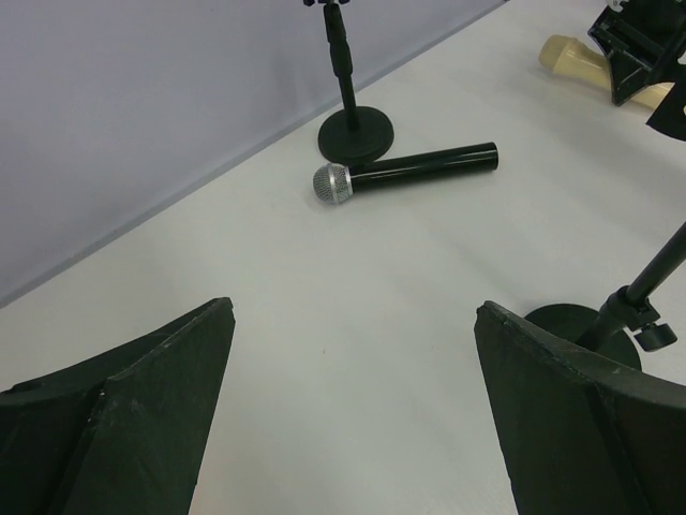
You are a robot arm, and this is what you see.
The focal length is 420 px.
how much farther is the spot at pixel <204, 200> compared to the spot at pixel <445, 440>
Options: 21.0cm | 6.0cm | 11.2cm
21.0cm
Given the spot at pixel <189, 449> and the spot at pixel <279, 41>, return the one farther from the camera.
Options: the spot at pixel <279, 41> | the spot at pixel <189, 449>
the spot at pixel <279, 41>
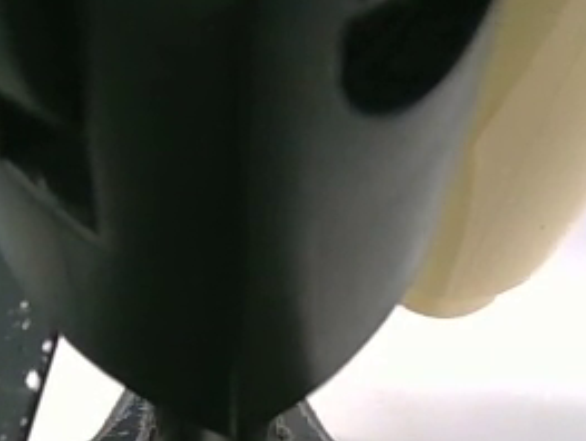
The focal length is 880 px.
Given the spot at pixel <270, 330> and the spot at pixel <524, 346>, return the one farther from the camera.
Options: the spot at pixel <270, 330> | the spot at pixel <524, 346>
the spot at pixel <524, 346>
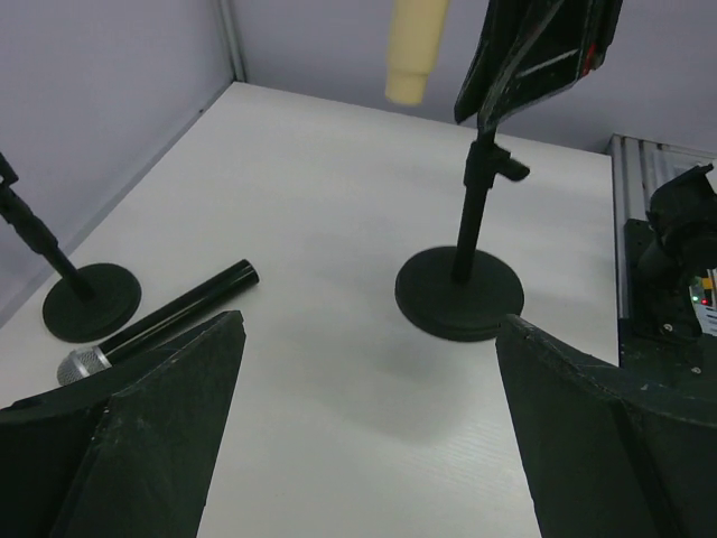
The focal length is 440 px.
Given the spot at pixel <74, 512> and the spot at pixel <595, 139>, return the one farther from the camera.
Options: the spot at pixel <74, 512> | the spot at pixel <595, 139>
the spot at pixel <595, 139>
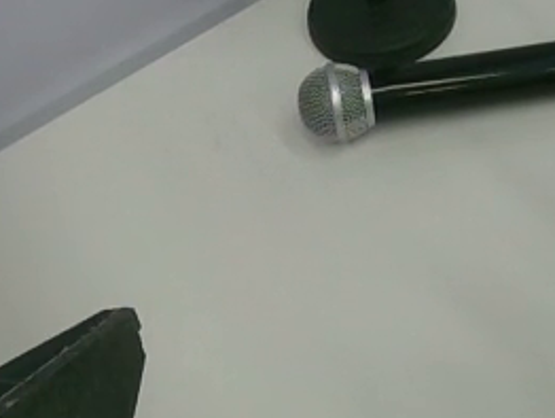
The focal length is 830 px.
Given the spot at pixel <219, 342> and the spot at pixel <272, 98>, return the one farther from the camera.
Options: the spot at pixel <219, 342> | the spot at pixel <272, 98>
the spot at pixel <272, 98>
